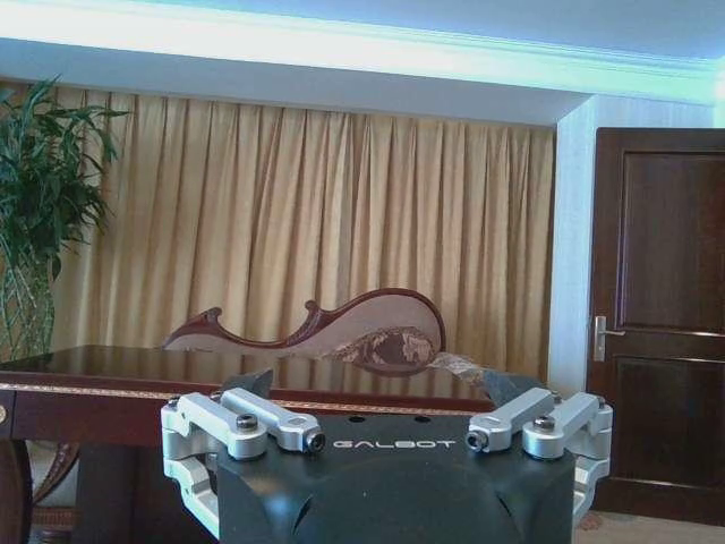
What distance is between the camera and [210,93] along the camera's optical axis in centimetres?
294.0

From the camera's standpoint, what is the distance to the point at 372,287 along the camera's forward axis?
320.0cm

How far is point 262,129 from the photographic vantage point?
3.230 metres

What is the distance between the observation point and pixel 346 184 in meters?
3.232

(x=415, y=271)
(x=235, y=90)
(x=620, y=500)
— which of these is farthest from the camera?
(x=415, y=271)

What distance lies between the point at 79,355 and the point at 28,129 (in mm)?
1930

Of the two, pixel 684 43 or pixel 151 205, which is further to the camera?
pixel 151 205

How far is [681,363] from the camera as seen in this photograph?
2.261m

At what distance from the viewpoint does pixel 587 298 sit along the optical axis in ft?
7.970

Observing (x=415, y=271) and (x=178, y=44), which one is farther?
(x=415, y=271)

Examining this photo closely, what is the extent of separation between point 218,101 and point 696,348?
131.78 inches

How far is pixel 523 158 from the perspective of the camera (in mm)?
3343

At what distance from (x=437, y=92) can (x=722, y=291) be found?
1876 millimetres

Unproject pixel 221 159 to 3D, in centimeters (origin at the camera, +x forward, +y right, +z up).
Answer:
(320.6, -98.4, 84.3)

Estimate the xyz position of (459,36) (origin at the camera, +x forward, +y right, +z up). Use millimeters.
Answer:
(2452, 569, 1331)

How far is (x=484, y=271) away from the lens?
331.4 centimetres

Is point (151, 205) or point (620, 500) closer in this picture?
point (620, 500)

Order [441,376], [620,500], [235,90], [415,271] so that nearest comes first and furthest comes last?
[441,376]
[620,500]
[235,90]
[415,271]

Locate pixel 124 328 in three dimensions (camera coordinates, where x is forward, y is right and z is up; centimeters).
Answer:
(310.3, -164.2, -37.1)

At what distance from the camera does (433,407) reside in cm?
102.3

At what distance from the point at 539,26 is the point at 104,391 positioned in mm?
2581

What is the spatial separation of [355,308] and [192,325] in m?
0.966

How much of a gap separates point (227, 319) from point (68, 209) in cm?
118.5
